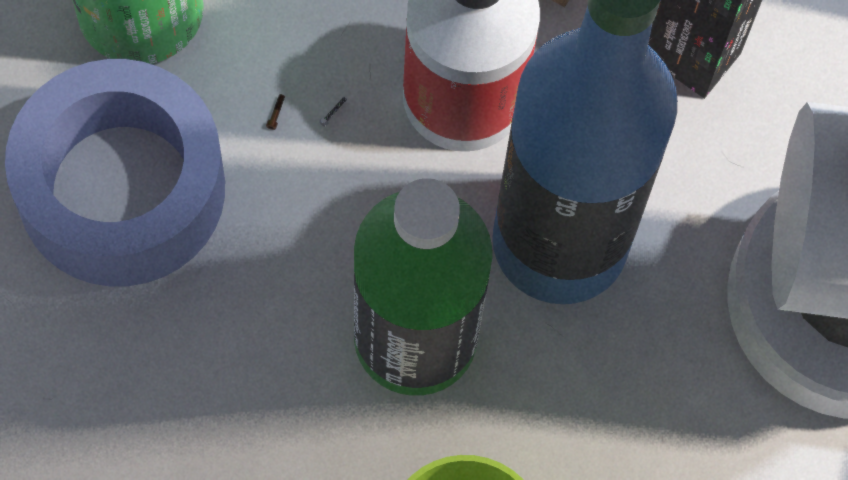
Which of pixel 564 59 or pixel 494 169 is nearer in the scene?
pixel 564 59

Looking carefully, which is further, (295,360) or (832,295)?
(295,360)

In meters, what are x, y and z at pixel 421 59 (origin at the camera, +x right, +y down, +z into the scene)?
(-0.001, -0.094, 1.093)

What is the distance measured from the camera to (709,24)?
44.05 inches

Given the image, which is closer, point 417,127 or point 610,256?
point 610,256

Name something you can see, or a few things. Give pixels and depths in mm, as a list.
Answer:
- bolt (275, 113): 1174 mm

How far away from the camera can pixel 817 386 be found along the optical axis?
3.601 ft

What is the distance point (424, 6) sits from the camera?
1078 mm

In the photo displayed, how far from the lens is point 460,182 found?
46.01 inches

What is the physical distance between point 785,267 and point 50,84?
15.94 inches

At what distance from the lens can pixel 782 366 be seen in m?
1.102

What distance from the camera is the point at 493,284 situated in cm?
114.8

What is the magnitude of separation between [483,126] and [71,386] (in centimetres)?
26.4

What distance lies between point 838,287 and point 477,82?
0.220 metres

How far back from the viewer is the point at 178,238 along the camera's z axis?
110.8cm

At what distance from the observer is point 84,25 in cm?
116.4

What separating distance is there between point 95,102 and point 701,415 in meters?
0.370

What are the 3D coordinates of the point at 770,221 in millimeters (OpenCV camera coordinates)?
(187, -10, 1128)
